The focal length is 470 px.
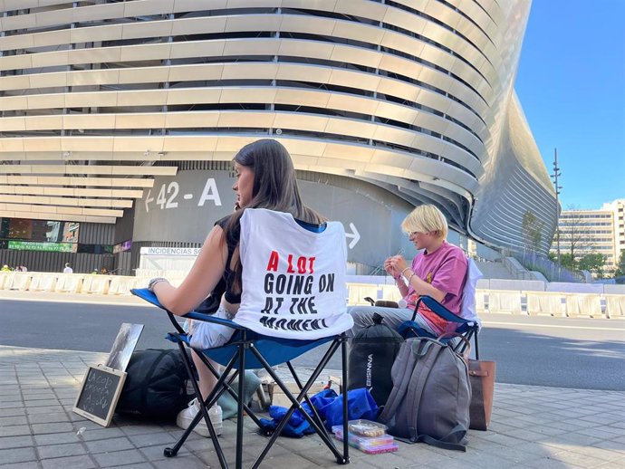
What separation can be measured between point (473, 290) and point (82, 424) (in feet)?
8.86

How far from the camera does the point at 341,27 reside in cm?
2433

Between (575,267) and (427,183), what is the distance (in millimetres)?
43262

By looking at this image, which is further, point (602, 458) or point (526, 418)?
point (526, 418)

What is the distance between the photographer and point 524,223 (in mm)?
56219

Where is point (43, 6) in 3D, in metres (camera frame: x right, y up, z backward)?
(-15.56, 13.16, -26.92)

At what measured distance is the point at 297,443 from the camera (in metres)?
2.72

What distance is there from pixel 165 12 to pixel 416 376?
1030 inches

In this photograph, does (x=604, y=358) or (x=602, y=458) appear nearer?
(x=602, y=458)

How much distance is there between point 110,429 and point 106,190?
1264 inches

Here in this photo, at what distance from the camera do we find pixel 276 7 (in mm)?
24078

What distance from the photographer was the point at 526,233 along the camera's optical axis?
57.1 metres

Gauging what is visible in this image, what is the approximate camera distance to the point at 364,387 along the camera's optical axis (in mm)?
3271

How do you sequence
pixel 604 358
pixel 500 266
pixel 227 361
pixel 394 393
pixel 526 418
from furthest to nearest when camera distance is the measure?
pixel 500 266 → pixel 604 358 → pixel 526 418 → pixel 394 393 → pixel 227 361

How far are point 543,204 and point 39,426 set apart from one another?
275 feet

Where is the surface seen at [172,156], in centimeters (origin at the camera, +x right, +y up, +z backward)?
(-824, 461, -2744)

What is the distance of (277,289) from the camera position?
7.12 feet

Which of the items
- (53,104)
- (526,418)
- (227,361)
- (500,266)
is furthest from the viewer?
(500,266)

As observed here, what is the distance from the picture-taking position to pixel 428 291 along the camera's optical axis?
3.23m

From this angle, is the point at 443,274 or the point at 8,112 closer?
the point at 443,274

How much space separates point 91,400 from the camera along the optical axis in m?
3.06

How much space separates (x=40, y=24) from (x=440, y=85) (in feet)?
75.7

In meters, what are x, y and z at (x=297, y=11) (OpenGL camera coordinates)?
(-0.81, 12.04, -25.14)
